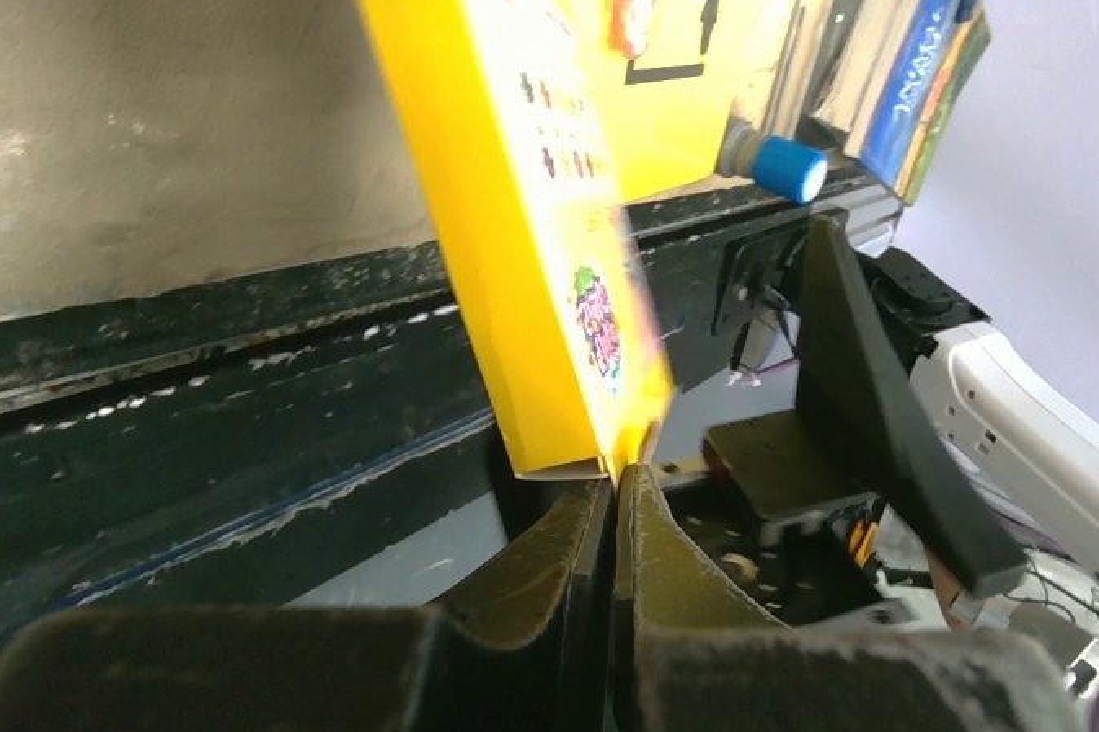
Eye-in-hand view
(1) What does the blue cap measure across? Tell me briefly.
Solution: 0.026 m or so.
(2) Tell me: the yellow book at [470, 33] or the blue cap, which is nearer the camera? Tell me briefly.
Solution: The closer one is the yellow book.
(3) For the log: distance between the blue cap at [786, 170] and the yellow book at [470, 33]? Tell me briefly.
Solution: 0.271 m
